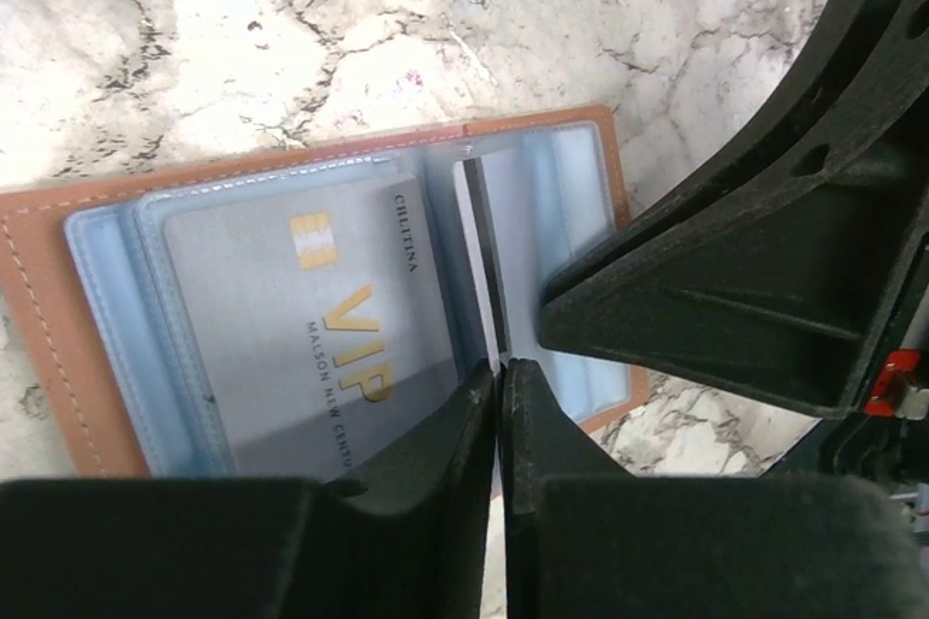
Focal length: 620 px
Q1. how much further does the gripper need to advance to be level with the silver VIP card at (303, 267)
Give it in centimeters. Leave out the unit.
A1. 0.6

Q2. From the wrist camera, does the silver VIP card show up left or right of the gripper?
A2. left

